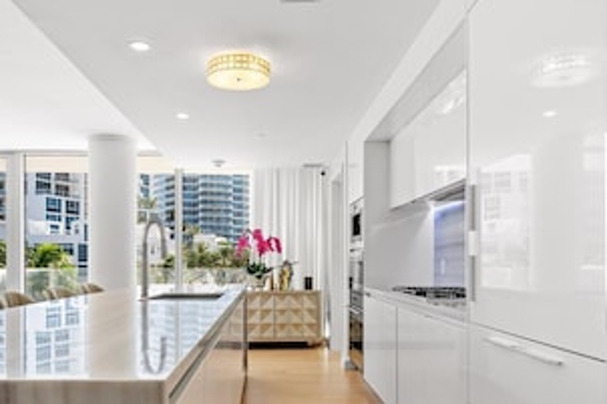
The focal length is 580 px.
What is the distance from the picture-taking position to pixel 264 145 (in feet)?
21.1

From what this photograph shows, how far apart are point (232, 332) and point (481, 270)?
1.46 metres

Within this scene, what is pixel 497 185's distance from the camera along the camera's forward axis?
2.09m

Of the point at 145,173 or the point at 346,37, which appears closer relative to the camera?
the point at 346,37

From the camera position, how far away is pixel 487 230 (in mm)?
2124

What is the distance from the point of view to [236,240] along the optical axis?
27.3ft

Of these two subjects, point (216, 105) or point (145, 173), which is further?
point (145, 173)

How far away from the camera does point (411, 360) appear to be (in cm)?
307

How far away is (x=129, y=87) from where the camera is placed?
4.32 metres

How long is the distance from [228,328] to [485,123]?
1.45 metres

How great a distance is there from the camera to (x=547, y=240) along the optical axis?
1670 mm

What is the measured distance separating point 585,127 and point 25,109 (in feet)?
18.6

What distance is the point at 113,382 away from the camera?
80cm

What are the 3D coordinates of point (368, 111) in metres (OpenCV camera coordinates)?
(0.51, -0.69, 4.82)

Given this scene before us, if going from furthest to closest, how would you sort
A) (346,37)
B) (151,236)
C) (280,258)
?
(280,258)
(346,37)
(151,236)

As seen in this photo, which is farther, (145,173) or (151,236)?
(145,173)

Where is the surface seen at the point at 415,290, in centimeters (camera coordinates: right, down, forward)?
(77, 63, 405)

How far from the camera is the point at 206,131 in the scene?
576cm

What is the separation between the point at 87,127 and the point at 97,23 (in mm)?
3683

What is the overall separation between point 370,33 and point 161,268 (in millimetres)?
5679

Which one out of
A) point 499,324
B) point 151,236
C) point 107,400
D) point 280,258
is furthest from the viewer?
point 280,258

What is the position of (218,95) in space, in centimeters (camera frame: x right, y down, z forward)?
(-67, -79, 457)

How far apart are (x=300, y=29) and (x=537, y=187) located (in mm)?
1968
